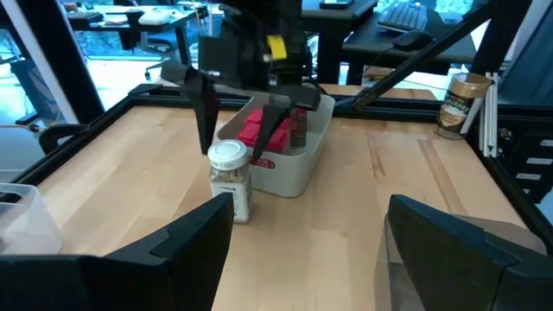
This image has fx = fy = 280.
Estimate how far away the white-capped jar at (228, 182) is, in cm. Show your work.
True size ~ 4.6 cm
Endpoints: (211, 184), (251, 180)
Size in pixels = sqrt((251 - 211)**2 + (184 - 180)**2) = 40 px
Distance from the camera = focal length * true size / size in pixels = 280 * 4.6 / 40 = 32.2 cm
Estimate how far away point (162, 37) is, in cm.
286.7
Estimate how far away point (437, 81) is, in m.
0.744
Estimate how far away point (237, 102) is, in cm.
63.2
